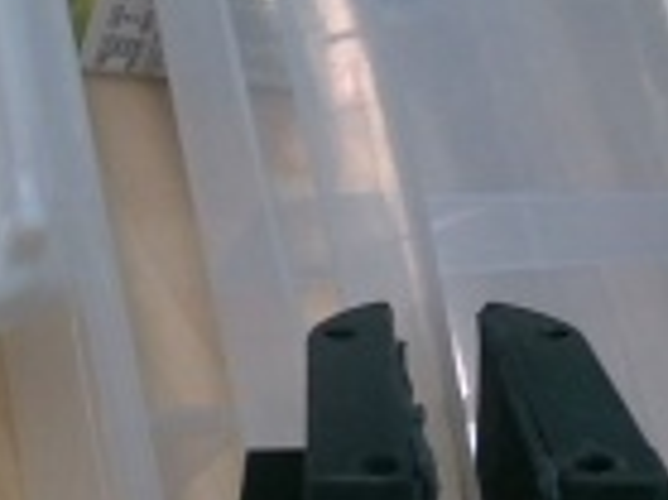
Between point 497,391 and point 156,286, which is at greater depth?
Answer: It would be point 156,286.
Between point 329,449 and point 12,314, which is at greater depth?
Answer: It would be point 12,314.
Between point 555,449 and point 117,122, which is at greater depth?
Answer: It would be point 117,122.
